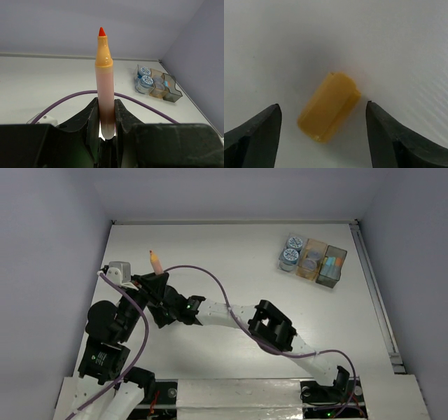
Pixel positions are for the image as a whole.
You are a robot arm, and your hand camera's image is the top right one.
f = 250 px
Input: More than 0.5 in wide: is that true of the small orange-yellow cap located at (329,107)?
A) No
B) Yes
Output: B
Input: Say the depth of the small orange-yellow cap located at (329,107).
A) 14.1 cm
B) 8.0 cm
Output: A
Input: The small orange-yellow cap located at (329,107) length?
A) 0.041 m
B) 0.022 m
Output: A
